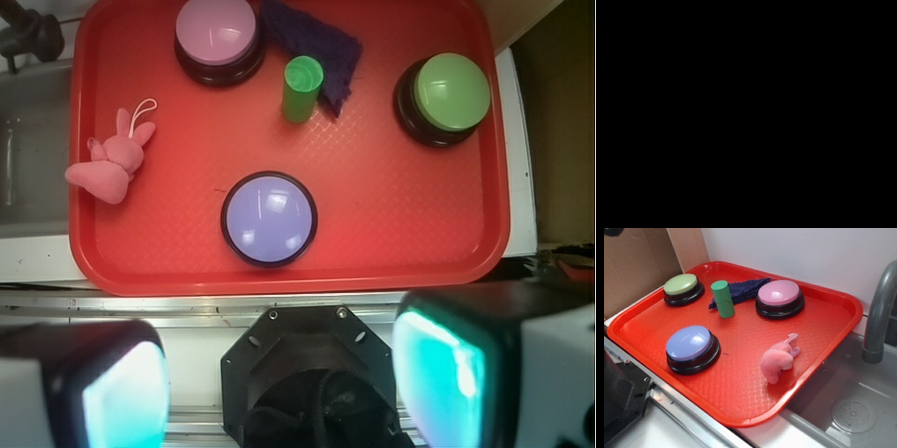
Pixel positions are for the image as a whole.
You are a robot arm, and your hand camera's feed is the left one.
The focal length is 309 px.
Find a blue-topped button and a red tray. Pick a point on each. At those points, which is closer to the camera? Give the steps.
Blue-topped button: pixel (268, 217), depth ≈ 26.0 cm
Red tray: pixel (391, 233), depth ≈ 29.3 cm
Compare the depths: 26.0 < 29.3
Closer: blue-topped button
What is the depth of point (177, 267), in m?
0.290
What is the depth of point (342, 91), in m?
0.278
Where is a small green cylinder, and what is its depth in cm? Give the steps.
Pixel: (301, 89)
Edges: (283, 88), (319, 91)
Span in the image = √((319 - 283)² + (91 - 88)²) = 36 px
Real span ≈ 2.9 cm
Depth = focal length · real span / span in the image = 309 · 2.9 / 36 = 24.9 cm
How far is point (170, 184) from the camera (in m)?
0.292
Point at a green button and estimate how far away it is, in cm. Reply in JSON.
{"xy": [448, 94], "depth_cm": 26.2}
